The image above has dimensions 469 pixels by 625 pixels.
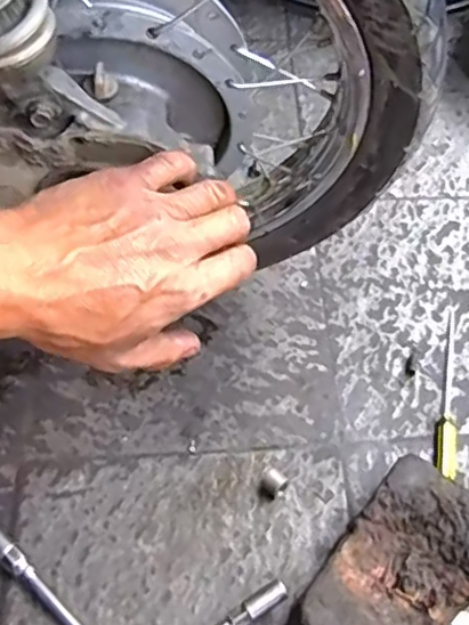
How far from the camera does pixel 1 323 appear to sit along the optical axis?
0.33 metres

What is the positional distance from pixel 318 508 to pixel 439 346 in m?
0.21

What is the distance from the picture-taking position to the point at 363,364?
70.5 centimetres

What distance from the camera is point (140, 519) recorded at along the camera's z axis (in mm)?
628

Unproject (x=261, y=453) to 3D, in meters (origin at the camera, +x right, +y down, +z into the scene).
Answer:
(0.027, 0.131, 0.657)

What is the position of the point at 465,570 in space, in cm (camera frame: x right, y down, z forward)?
(18.8, 21.0, 56.6)

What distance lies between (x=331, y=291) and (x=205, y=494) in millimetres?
255

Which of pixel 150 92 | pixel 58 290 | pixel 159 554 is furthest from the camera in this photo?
pixel 159 554

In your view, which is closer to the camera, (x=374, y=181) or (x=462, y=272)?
(x=374, y=181)

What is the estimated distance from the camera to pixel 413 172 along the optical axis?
83.0 cm

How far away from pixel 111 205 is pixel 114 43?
146mm

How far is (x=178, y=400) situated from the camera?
684 mm

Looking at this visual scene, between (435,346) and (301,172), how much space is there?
250 millimetres

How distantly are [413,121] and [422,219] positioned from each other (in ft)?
1.03

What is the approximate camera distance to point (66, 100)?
0.39 m

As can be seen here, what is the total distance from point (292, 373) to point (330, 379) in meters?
0.04

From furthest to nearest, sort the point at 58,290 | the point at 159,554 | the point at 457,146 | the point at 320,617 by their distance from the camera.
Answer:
the point at 457,146 → the point at 159,554 → the point at 320,617 → the point at 58,290

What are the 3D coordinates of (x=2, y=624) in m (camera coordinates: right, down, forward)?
(-0.187, 0.251, 0.589)

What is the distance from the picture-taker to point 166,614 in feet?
1.94

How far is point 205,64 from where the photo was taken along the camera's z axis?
448mm

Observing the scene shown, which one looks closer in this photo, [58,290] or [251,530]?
[58,290]

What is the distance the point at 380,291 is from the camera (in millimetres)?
748

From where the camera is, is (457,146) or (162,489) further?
(457,146)
